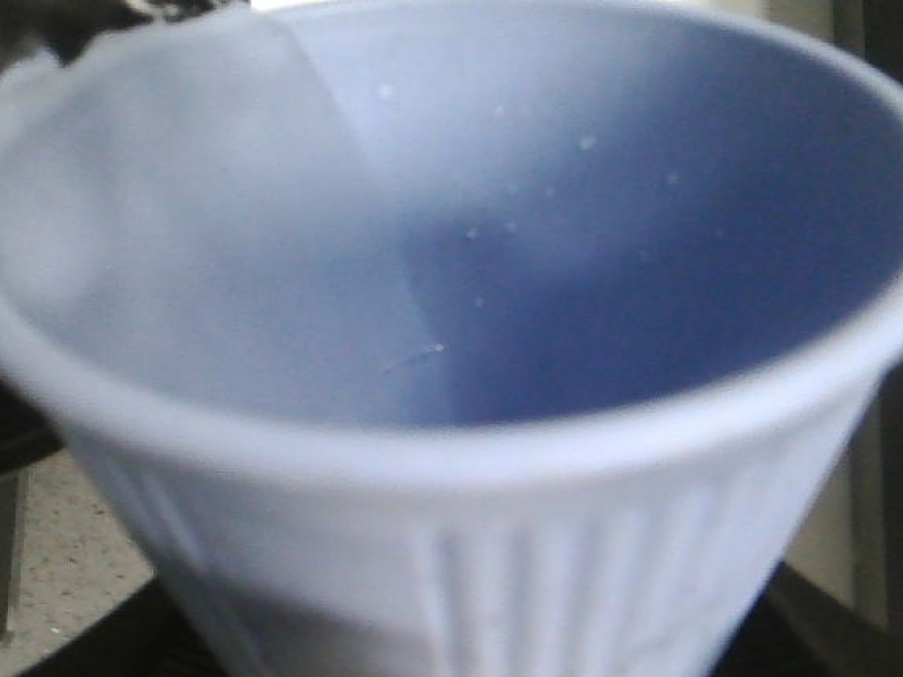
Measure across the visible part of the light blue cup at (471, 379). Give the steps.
Real size ~ 5.7 cm
Edges: (10, 379), (878, 379)
Size in pixels = 878 - 10 = 868 px
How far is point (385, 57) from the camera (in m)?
0.098
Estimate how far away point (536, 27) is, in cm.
9.6
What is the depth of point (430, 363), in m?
0.123
